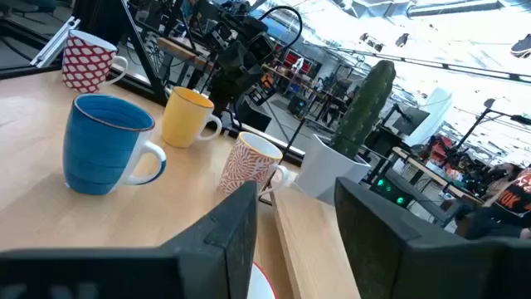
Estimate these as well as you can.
| range the red-patterned mug at (89, 54) to the cactus at (360, 117) (centimeters) | 55.0 |
| the cactus width (real) (centimeters) | 5.7 |
| the cactus length (centimeters) | 21.4 |
